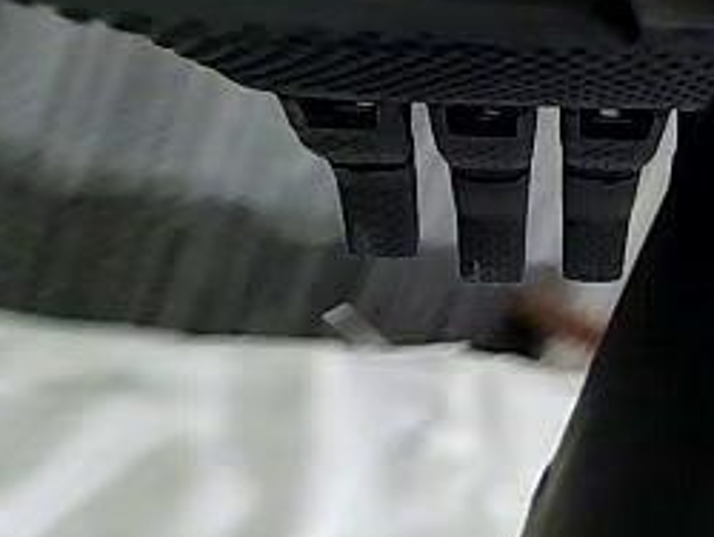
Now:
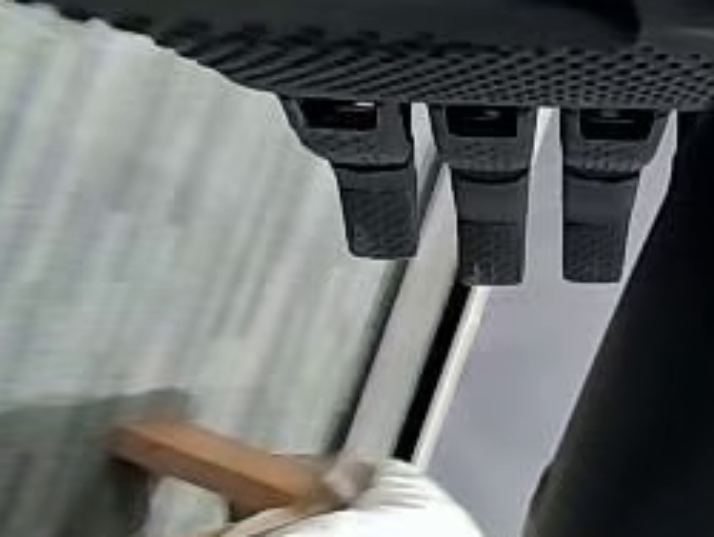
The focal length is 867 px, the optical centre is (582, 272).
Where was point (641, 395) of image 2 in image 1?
on the gripper
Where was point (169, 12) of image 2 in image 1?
on the gripper
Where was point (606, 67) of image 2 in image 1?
on the gripper
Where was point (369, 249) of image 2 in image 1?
on the gripper
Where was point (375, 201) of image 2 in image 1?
on the gripper
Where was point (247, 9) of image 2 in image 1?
on the gripper
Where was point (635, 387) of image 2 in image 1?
on the gripper
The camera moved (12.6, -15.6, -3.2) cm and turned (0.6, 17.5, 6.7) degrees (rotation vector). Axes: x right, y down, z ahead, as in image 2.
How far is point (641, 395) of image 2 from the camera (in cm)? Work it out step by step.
Match in image 1: it moves with the camera, so can't triangulate
Depth by eye ≈ 6.7 cm
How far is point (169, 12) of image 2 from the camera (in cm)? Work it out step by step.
Match in image 1: it moves with the camera, so can't triangulate
Depth by eye ≈ 7.0 cm
